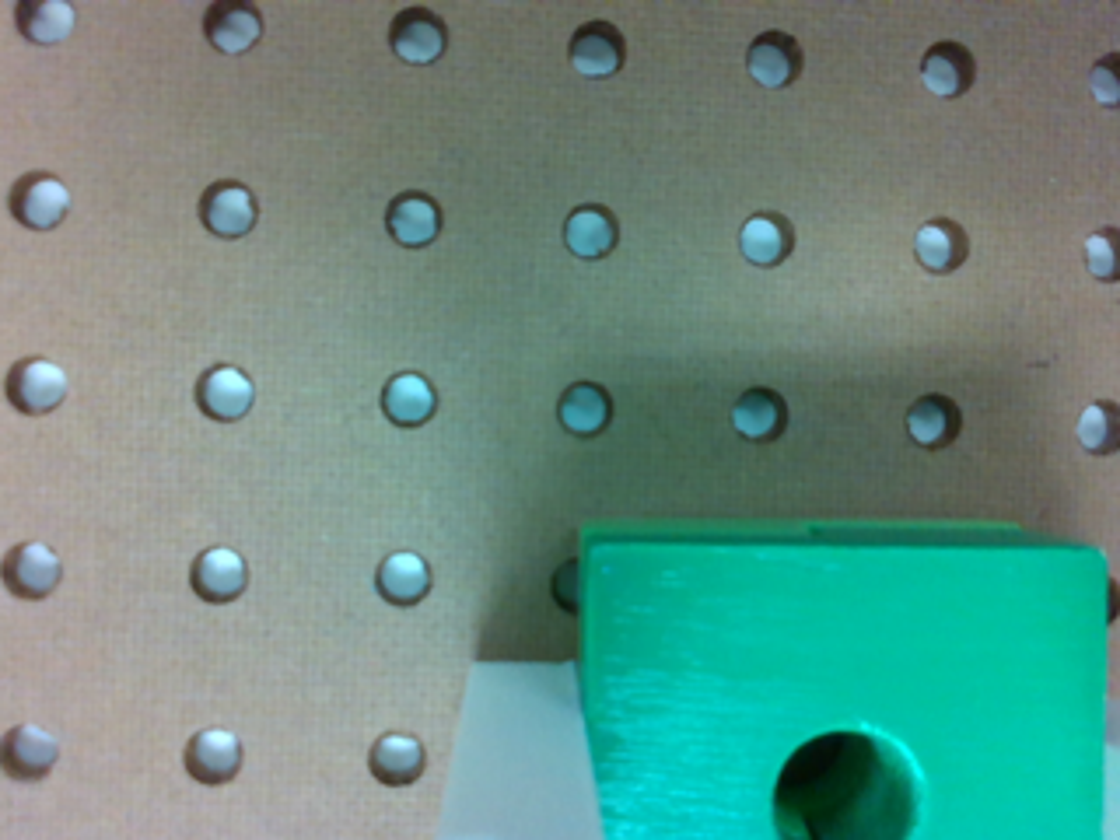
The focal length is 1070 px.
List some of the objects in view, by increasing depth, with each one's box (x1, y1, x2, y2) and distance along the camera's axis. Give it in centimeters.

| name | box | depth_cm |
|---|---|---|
| green plastic block | [581, 522, 1106, 840] | 12.6 |
| white plastic part | [21, 178, 70, 231] | 15.0 |
| white plastic part | [18, 360, 70, 413] | 15.0 |
| white plastic part | [7, 724, 60, 774] | 15.0 |
| white plastic part | [14, 542, 63, 598] | 15.0 |
| white plastic part | [206, 186, 256, 238] | 15.2 |
| white plastic part | [192, 546, 248, 602] | 15.2 |
| white plastic part | [203, 368, 256, 420] | 15.2 |
| white plastic part | [210, 10, 262, 56] | 15.2 |
| white plastic part | [378, 553, 430, 602] | 15.3 |
| white plastic part | [385, 374, 434, 424] | 15.4 |
| white plastic part | [396, 21, 444, 66] | 15.4 |
| white plastic part | [567, 210, 616, 259] | 15.5 |
| white plastic part | [570, 35, 620, 77] | 15.6 |
| white plastic part | [560, 385, 609, 434] | 15.6 |
| white plastic part | [749, 42, 794, 88] | 15.7 |
| white plastic part | [738, 217, 788, 266] | 15.8 |
| white plastic part | [920, 52, 962, 98] | 15.9 |

